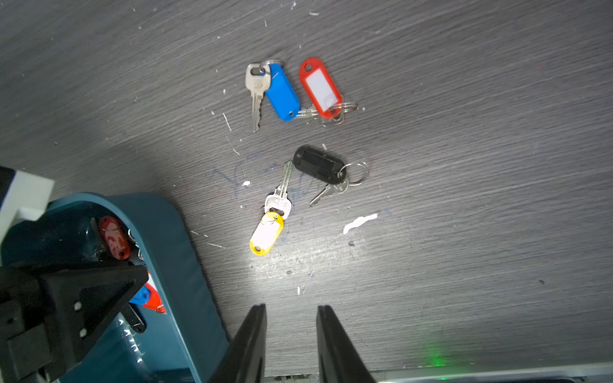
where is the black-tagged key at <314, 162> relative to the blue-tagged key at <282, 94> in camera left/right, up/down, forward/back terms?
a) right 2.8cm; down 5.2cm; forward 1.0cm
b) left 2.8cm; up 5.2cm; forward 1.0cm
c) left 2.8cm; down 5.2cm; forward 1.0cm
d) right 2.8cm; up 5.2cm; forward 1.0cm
a

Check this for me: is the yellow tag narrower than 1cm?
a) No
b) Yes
a

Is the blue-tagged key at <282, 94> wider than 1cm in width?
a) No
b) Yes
b

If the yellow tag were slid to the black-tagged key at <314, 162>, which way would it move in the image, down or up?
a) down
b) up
b

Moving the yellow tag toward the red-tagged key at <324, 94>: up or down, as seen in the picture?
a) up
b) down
a

